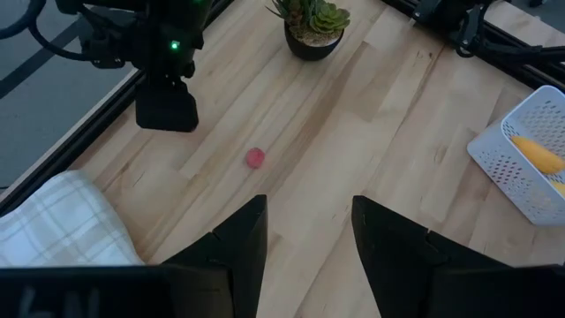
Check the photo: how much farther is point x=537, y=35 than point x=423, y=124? Estimated 9.9 cm.
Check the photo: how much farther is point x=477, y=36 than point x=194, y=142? Estimated 9.3 cm.
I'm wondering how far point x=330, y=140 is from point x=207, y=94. About 21.9 cm.
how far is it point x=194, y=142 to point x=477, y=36 Looks like 55.8 cm.
